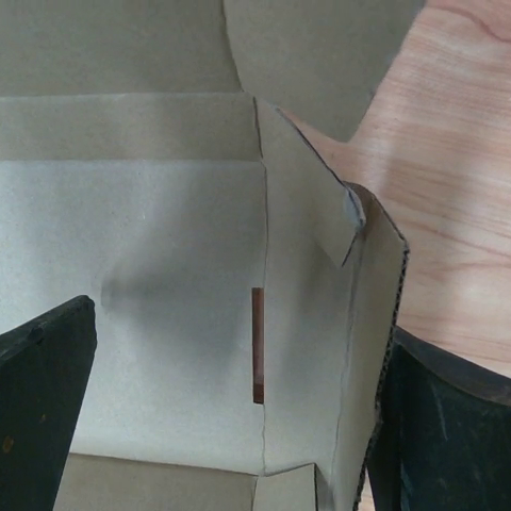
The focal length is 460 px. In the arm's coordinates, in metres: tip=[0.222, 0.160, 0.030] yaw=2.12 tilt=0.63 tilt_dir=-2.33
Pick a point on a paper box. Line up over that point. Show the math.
Paper box: at (47, 151)
Going straight down, the gripper lands at: (226, 294)
Gap right in the picture ≈ -0.060 m
Gap up in the picture ≈ 0.050 m
Picture right, in the arm's axes = (cos(yaw), sin(yaw)) = (cos(2.12), sin(2.12)) = (-0.522, 0.853)
Picture up, in the arm's axes = (-sin(yaw), cos(yaw)) = (-0.853, -0.522)
Move = gap right · picture right + gap up · picture up = -0.060 · (-0.522, 0.853) + 0.050 · (-0.853, -0.522) = (-0.011, -0.077) m
Goal = tip + move = (0.222, 0.160) + (-0.011, -0.077) = (0.211, 0.083) m
Length of the move = √((-0.011)² + (-0.077)²) = 0.078 m
Lined up before the move (within 0.02 m)? 0.078 ≥ 0.02, so no
